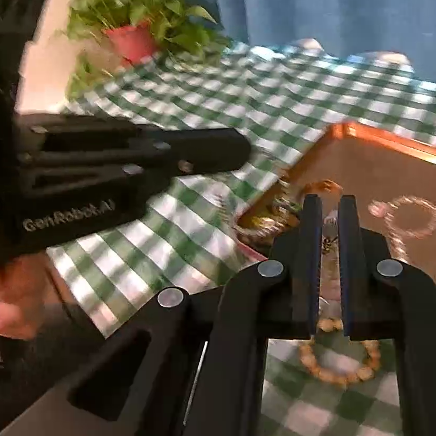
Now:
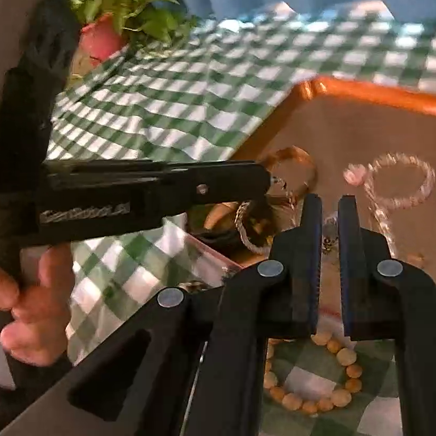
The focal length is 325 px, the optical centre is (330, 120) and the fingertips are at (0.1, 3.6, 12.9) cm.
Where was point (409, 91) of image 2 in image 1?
[424, 143]
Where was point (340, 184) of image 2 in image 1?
[366, 215]
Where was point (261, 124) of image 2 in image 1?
[301, 157]
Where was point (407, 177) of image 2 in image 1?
[418, 215]
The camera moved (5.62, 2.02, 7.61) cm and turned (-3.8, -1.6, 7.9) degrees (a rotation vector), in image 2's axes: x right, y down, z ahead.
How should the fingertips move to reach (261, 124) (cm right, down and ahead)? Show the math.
Same point in image 1: (301, 157)
Lens distortion: small
Corrected for the turn = (301, 157) rotated by (3.8, 1.6, -7.9) degrees = (314, 138)
Parallax in x = 314 - 261 = 53 px
Pixels from centre = 314 - 330 = -16 px
Depth = (focal length * move right - pixels from centre * move ahead) / parallax = (325 * 5.62 - (-16) * 7.61) / 53 = (1826.5 - (-121.76)) / 53 = 1948.26 / 53 = 36.8 cm
Right of the camera = (x - centre x) * depth / focal length = (261 - 330) * 36.8 / 325 = -7.8 cm
Down from the camera = (y - centre y) * depth / focal length = (124 - 120) * 36.8 / 325 = 0.5 cm
Offset = (right, down, depth) - fingertips = (-7.8, 0.5, 36.8) - (0.1, 3.6, 12.9) = (-7.9, -3.1, 23.9) cm
Between the fingers? no
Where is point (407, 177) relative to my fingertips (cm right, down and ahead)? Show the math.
Same point in image 1: (418, 215)
Lens distortion: too large to triangulate
Depth by eye: about 28.3 cm
Right of the camera: about 7.0 cm
Down from the camera: about 5.1 cm
Offset = (right, down, depth) - fingertips = (7.0, 5.1, 28.3) - (0.1, 3.6, 12.9) = (6.9, 1.5, 15.4) cm
Between the fingers? no
